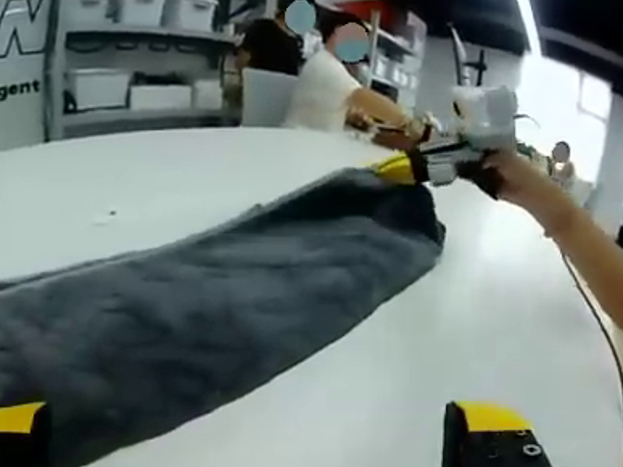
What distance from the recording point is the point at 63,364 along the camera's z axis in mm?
146

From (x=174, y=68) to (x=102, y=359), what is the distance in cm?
289.8

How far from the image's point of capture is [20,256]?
0.238 meters

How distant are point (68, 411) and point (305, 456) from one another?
126 mm

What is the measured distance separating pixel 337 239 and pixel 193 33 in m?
2.124

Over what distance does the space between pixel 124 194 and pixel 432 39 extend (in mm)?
5913

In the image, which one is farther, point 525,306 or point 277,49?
point 277,49

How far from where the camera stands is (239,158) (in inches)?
27.76

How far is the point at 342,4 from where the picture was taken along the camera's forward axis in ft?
12.017

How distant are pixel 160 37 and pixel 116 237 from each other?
2688 mm

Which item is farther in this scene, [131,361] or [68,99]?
[68,99]

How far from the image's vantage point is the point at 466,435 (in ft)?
0.255

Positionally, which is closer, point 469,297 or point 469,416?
point 469,416

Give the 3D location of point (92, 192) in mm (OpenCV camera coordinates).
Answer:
(-307, -65, 411)

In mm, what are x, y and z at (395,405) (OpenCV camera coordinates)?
(58, 106, 194)

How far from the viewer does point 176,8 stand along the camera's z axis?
5.684 ft

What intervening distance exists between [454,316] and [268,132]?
97.8cm

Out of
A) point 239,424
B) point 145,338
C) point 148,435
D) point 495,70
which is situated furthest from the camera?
point 495,70

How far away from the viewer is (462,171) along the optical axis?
376mm

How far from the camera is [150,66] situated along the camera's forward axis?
90.09 inches

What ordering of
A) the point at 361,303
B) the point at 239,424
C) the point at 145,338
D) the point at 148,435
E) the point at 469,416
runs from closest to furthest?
the point at 469,416
the point at 148,435
the point at 239,424
the point at 145,338
the point at 361,303

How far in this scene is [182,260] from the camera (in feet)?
0.934

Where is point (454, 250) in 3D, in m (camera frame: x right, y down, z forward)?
(0.208, 0.021, 0.461)
